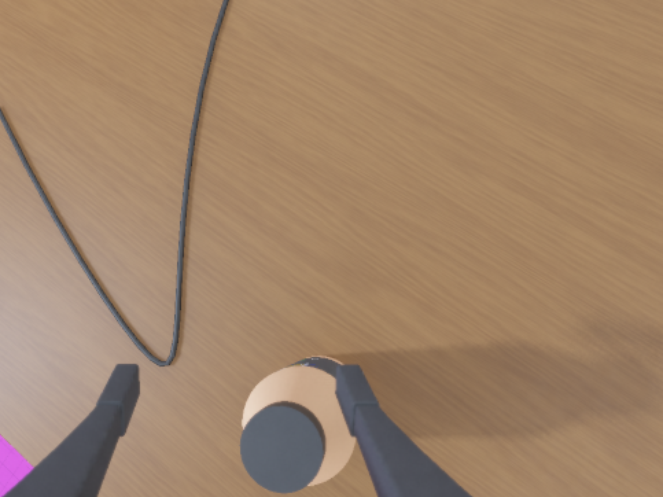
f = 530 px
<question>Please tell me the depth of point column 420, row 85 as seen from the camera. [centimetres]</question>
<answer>Approximately 35.4 centimetres</answer>
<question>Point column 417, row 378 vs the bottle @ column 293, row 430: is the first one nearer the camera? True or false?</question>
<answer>False</answer>
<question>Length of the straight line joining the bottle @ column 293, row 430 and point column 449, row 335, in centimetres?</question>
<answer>Approximately 16.6 centimetres</answer>
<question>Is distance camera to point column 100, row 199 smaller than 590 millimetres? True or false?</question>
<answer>True</answer>
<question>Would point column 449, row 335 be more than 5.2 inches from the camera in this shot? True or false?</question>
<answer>True</answer>
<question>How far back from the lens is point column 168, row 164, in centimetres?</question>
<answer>Approximately 36.0 centimetres</answer>
